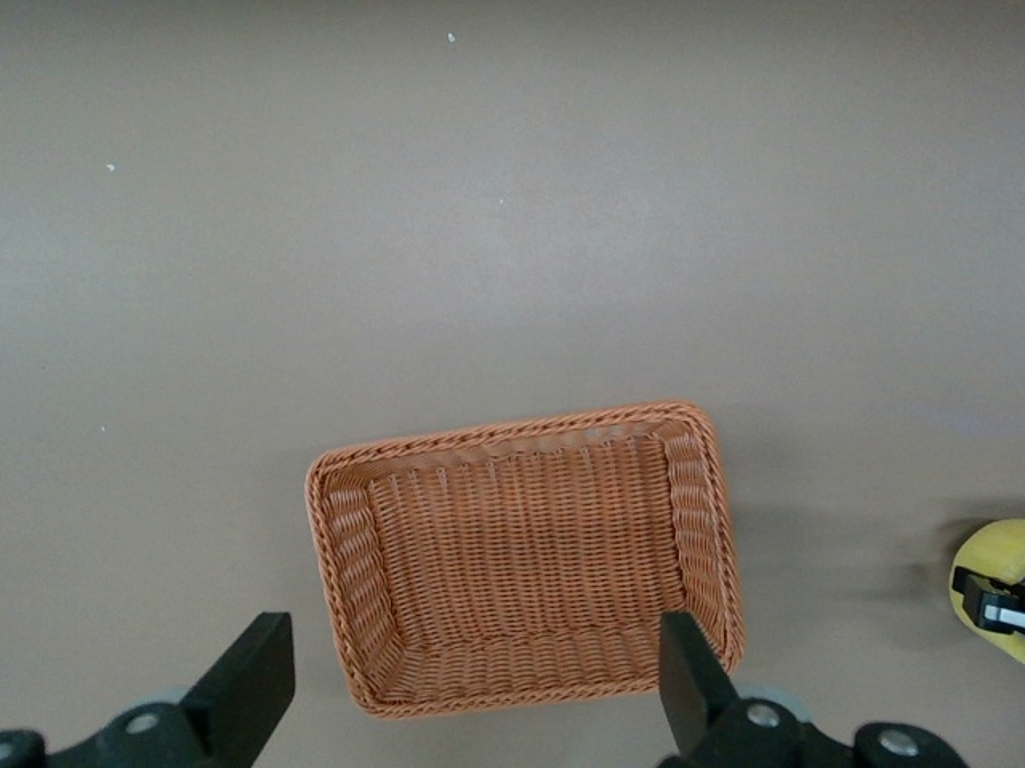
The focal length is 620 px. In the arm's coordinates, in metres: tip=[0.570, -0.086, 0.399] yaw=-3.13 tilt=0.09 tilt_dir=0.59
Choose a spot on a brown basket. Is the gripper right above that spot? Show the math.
Brown basket: pixel (506, 560)
Where the gripper would land: (538, 399)
Gap right in the picture ~ -0.030 m
Gap up in the picture ~ -0.148 m
Picture right, in the arm's axes = (cos(yaw), sin(yaw)) = (cos(-3.13), sin(-3.13)) = (-1.000, -0.012)
Picture up, in the arm's axes = (-sin(yaw), cos(yaw)) = (0.012, -1.000)
Move = gap right * picture right + gap up * picture up = -0.030 * (-1.000, -0.012) + (-0.148) * (0.012, -1.000) = (0.028, 0.148) m
Goal = tip + move = (0.570, -0.086) + (0.028, 0.148) = (0.598, 0.062) m
Length of the move = sqrt(0.028**2 + 0.148**2) = 0.151 m
Lined up (within 0.02 m)? 0.151 >= 0.02, so no
